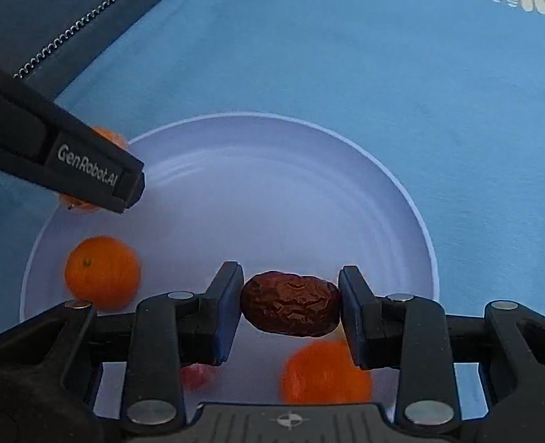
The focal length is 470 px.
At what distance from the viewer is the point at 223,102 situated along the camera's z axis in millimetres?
307

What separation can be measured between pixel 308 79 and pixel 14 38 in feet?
0.695

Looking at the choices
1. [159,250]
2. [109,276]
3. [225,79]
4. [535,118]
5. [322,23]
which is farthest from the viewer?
[322,23]

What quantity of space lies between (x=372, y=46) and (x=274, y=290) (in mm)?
253

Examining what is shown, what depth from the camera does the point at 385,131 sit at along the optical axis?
11.09 inches

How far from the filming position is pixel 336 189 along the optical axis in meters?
0.246

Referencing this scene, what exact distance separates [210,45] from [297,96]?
0.088m

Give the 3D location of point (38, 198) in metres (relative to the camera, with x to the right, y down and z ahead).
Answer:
(-0.146, -0.011, 0.269)

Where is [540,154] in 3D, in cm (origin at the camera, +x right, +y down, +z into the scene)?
(16.5, -3.8, 25.6)

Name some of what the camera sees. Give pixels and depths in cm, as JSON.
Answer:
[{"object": "small red fruit", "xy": [195, 377], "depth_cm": 19.8}, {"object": "wrinkled brown date", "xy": [291, 301], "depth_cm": 13.3}]

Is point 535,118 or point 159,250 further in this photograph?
point 535,118

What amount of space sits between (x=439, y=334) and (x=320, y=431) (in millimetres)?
36

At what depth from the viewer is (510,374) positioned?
0.069m

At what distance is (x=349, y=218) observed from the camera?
23.7 cm

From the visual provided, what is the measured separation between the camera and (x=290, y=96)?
307 millimetres

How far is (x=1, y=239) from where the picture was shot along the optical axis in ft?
0.833

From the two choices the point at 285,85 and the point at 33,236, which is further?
the point at 285,85

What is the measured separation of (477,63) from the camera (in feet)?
1.000
